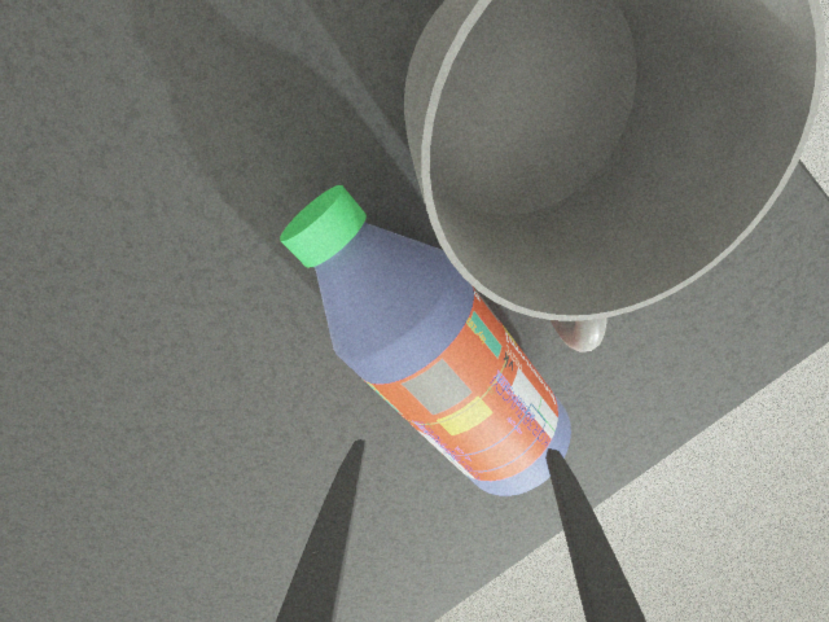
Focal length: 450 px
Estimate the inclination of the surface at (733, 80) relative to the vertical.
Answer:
0°
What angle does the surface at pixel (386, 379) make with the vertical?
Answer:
64°
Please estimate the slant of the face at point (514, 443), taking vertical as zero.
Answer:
74°
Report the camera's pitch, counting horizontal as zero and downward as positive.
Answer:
57°
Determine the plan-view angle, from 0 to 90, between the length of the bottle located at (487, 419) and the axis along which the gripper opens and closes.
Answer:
54°
